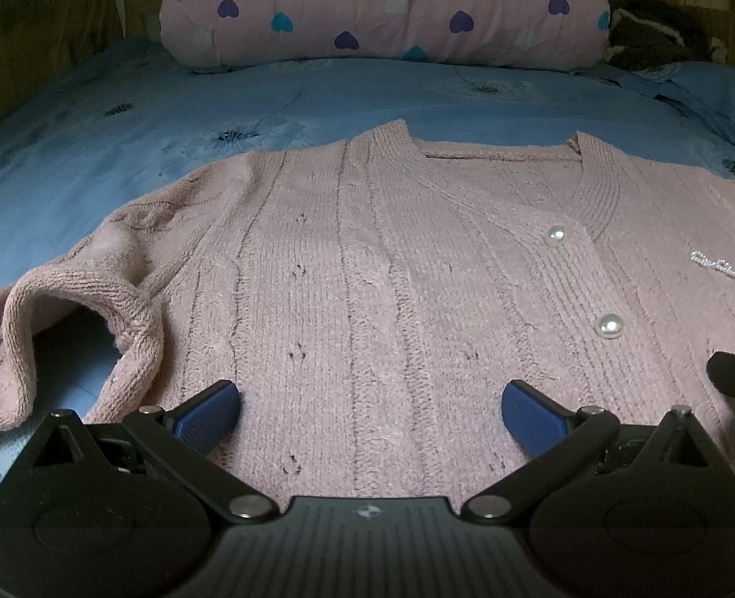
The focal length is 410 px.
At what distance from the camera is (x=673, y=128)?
16.36 inches

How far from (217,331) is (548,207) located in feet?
0.675

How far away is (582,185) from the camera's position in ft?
0.843

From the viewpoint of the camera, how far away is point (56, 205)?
284mm

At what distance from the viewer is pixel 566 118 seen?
0.379 metres

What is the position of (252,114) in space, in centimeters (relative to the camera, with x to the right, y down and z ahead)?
(-13.2, -20.9, 41.6)

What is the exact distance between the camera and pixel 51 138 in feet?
1.527

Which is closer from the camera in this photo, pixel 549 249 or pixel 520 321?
pixel 520 321

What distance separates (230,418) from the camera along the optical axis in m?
0.129

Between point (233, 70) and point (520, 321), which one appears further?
point (233, 70)

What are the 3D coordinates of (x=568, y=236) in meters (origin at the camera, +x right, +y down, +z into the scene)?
(0.109, -0.034, 0.200)

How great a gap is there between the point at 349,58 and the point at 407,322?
2.051 ft

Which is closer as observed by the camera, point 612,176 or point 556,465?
point 556,465

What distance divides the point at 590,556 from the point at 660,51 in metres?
1.228

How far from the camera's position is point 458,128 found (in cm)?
34.6

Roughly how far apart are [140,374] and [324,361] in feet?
0.235

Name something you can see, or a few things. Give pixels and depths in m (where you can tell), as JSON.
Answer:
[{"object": "blue bed", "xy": [100, 129], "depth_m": 0.460}, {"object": "pink cable-knit cardigan", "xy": [372, 286]}]

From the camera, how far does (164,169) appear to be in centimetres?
31.1
